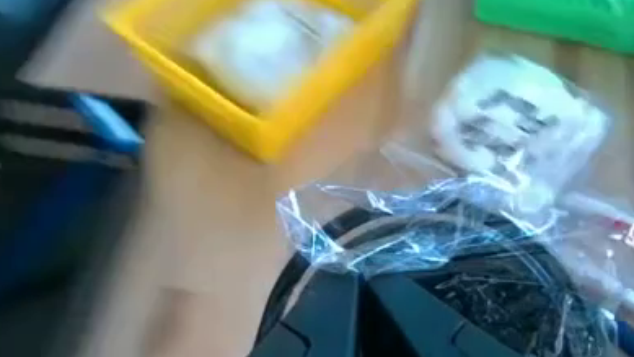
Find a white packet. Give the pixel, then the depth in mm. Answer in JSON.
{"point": [263, 38], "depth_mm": 300}
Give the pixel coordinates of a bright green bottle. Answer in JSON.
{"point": null}
